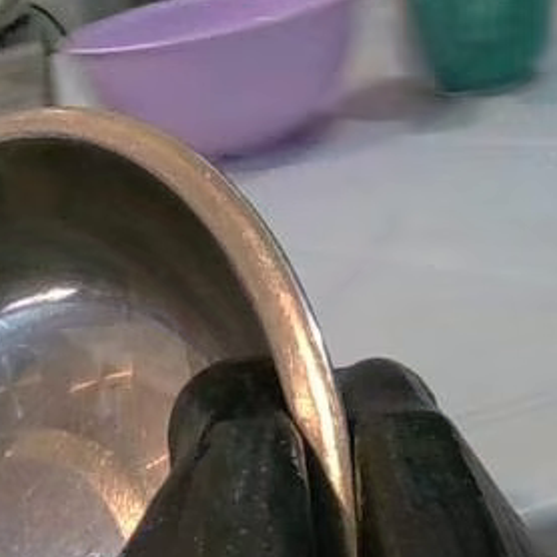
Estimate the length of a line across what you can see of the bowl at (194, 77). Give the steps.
Actual size ~ 11.1 cm
Opposite edges: (97, 97), (346, 47)
Size in pixels = sqrt((346 - 97)**2 + (97 - 47)**2) = 254 px
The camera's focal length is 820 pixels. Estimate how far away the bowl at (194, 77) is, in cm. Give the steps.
Depth = focal length * actual size / size in pixels = 820 * 11.1 / 254 = 35.8 cm
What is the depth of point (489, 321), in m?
0.217
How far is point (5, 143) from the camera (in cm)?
12.9
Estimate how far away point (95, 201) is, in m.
0.132
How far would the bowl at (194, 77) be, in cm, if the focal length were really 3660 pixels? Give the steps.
Depth = focal length * actual size / size in pixels = 3660 * 11.1 / 254 = 159.9 cm
